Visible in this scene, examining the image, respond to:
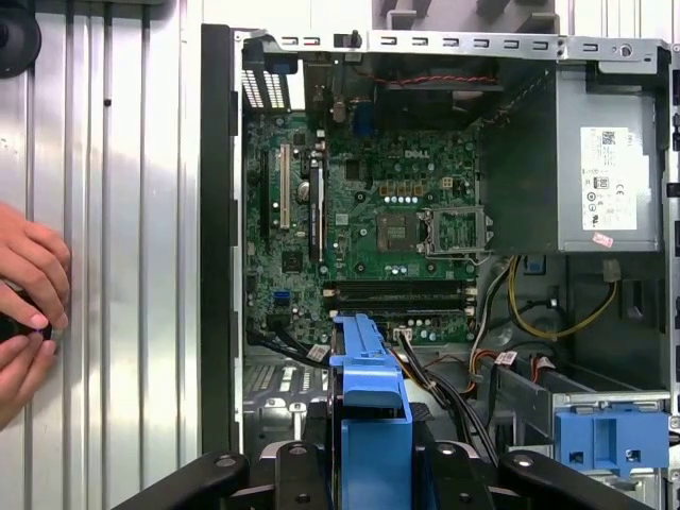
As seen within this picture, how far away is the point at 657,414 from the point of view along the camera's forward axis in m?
0.303

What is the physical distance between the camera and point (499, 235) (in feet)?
1.351

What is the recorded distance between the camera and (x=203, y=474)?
0.101m

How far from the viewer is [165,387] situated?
1.481 feet

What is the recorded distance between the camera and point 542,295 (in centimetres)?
46.6

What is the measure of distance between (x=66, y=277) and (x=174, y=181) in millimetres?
150

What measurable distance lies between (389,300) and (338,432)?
312 millimetres

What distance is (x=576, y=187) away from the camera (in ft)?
1.029

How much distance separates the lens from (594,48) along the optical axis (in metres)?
0.302

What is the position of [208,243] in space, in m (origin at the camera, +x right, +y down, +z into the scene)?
(-0.086, -0.011, 0.282)

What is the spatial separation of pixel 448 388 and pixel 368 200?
204 millimetres

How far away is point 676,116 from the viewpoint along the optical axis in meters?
0.306

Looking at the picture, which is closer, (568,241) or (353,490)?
(353,490)

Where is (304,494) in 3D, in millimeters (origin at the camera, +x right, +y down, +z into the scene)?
(-7, 51, 90)

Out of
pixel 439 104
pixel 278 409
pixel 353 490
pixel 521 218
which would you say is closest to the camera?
pixel 353 490

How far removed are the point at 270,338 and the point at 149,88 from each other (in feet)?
0.987

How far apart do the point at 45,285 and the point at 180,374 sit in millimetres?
159

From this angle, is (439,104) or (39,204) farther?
(39,204)

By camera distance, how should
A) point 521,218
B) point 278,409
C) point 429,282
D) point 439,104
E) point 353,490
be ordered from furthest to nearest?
1. point 429,282
2. point 521,218
3. point 439,104
4. point 278,409
5. point 353,490

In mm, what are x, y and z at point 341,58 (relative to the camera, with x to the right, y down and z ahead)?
(3, -145, 303)

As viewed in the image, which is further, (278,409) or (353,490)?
(278,409)

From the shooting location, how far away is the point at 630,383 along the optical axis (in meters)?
0.354

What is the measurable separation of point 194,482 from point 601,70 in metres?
0.361
